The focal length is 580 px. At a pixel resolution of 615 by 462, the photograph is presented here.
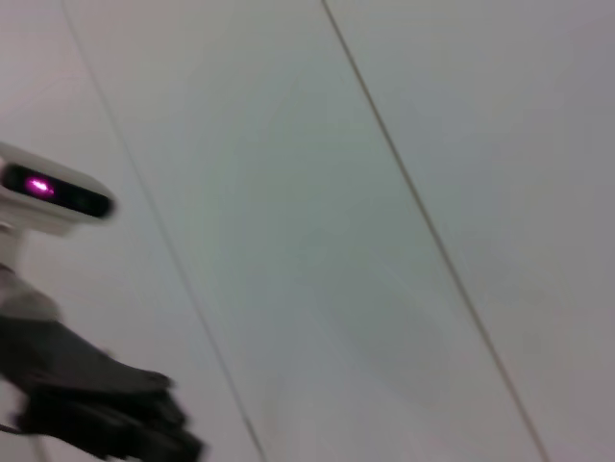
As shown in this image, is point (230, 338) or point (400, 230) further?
point (230, 338)

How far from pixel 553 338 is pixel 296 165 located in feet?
0.943

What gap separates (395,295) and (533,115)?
0.209m

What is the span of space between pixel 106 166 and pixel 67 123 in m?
0.098

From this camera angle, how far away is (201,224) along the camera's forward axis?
0.718 m

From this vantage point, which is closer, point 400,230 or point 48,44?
point 400,230

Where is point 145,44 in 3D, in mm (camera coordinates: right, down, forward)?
(-198, -222, 692)

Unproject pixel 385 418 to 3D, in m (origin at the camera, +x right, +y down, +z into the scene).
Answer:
(0.074, 0.191, 0.603)

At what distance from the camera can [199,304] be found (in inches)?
30.15

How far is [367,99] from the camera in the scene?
0.518 m

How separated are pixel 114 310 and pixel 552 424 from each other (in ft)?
2.169

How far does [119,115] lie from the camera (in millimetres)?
764

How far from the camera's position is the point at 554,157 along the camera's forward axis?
0.429m

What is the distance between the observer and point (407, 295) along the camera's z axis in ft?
1.786

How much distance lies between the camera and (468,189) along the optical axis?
1.570ft

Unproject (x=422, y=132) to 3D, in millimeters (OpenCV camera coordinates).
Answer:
(92, -85, 493)

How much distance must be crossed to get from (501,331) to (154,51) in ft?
1.616

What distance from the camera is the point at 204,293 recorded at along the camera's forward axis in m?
0.751

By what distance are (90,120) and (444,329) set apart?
567 mm

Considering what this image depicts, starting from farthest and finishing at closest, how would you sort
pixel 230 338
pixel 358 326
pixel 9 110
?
1. pixel 9 110
2. pixel 230 338
3. pixel 358 326

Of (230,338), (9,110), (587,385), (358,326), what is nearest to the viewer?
(587,385)

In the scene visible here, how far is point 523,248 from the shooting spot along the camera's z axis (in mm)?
462

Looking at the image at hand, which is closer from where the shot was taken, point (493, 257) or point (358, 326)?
point (493, 257)
